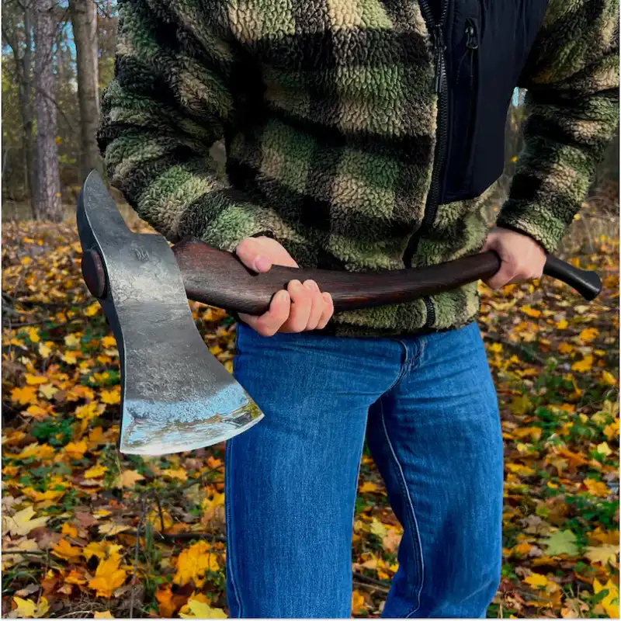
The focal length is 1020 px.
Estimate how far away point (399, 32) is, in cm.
134.7
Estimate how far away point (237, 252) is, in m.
1.357
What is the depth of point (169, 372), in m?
1.246
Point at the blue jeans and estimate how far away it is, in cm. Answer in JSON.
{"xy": [323, 466], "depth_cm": 140.3}
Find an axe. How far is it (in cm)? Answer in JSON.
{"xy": [217, 279], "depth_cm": 133.5}
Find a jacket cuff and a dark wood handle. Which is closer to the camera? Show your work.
Jacket cuff: pixel (533, 223), depth ≈ 163.0 cm
Dark wood handle: pixel (343, 286), depth ≈ 140.5 cm
Comparison: 140.5 < 163.0
Closer: dark wood handle
